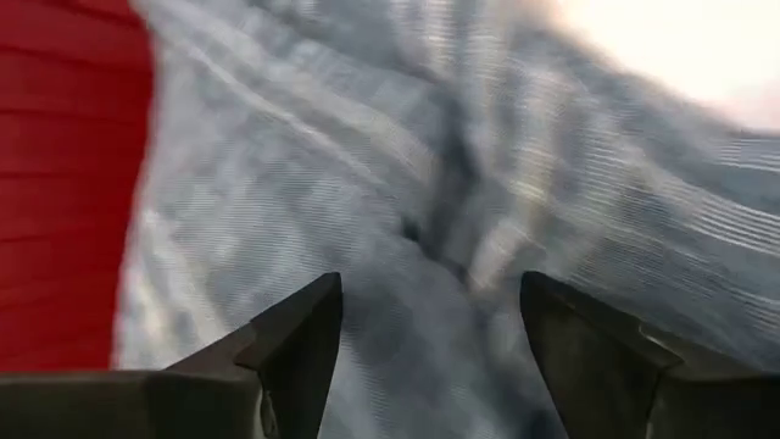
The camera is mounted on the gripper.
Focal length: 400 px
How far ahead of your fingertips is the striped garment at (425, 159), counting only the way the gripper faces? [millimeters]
13
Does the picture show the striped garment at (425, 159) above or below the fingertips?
above
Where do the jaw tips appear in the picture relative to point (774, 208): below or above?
below
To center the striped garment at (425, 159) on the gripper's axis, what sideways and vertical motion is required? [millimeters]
left: 1 and up: 35
